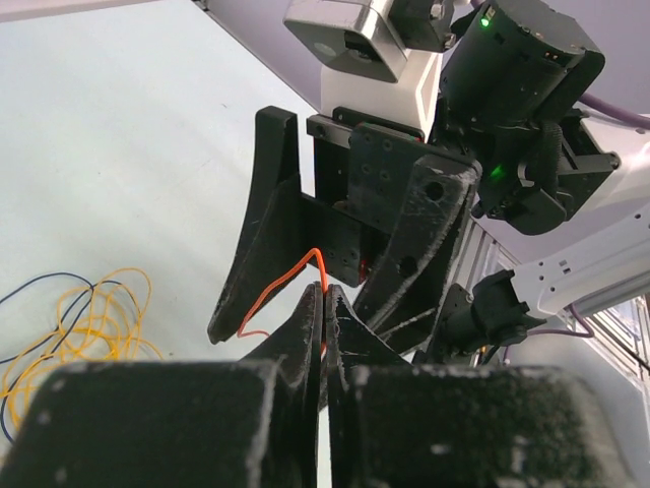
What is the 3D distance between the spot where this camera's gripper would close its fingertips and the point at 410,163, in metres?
0.071

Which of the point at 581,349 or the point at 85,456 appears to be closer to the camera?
the point at 85,456

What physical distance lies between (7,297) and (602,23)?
80.1 centimetres

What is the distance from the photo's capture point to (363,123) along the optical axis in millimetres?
184

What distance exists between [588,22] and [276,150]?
0.613m

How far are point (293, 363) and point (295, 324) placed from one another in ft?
0.083

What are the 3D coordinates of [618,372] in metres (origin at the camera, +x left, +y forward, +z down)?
(-0.597, 0.809, 0.258)

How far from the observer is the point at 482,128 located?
221 mm

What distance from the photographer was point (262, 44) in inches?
32.08

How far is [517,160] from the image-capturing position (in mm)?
241

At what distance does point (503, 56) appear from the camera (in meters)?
0.187

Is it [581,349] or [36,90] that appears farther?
[581,349]

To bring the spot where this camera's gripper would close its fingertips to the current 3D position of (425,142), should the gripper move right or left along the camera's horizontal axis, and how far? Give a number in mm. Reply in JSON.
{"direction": "right", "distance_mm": 46}

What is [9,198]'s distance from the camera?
40.1cm

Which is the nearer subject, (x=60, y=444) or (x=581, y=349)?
(x=60, y=444)

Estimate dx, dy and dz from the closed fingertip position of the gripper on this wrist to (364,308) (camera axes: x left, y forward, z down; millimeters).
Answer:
(-18, 27, 10)

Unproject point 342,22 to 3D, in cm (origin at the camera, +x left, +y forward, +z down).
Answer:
(-0.5, 14.4, -8.2)

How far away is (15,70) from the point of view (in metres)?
0.483

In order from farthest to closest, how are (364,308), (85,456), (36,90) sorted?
1. (36,90)
2. (364,308)
3. (85,456)

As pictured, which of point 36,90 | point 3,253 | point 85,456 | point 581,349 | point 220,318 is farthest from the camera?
point 581,349

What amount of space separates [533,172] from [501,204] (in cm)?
2.9

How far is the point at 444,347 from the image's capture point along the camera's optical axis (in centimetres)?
58.0

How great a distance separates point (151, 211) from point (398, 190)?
38.1cm

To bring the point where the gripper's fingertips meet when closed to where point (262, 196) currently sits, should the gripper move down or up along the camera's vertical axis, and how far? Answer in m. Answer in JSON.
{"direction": "up", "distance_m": 0.044}

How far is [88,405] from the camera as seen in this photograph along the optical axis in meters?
0.033

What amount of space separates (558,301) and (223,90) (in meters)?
0.589

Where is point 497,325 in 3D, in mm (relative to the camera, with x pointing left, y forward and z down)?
(-218, 511, 101)
